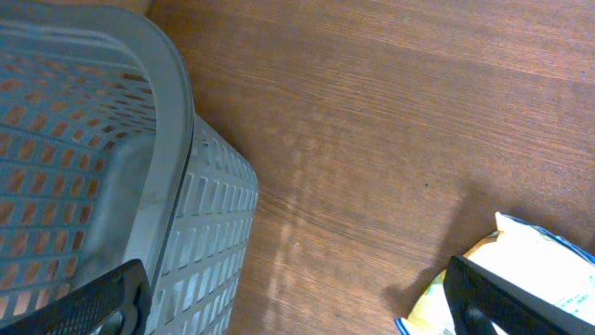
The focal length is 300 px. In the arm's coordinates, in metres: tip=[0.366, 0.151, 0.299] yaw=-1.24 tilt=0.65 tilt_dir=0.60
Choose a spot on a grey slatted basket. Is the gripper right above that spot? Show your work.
Grey slatted basket: at (110, 149)
Going straight down, the gripper lands at: (345, 234)
Gap right in the picture ≈ -0.322 m
Gap up in the picture ≈ 0.114 m
Picture right, in the arm's axes = (cos(yaw), sin(yaw)) = (cos(-1.24), sin(-1.24)) = (0.325, -0.946)
Picture up, in the arm's axes = (-sin(yaw), cos(yaw)) = (0.946, 0.325)
Move = gap right × picture right + gap up × picture up = -0.322 × (0.325, -0.946) + 0.114 × (0.946, 0.325) = (0.003, 0.342) m
Goal = tip + move = (0.366, 0.151) + (0.003, 0.342) = (0.369, 0.493) m
Length of the move = √(0.003² + 0.342²) = 0.342 m
Lined up (within 0.02 m)? 0.342 ≥ 0.02, so no
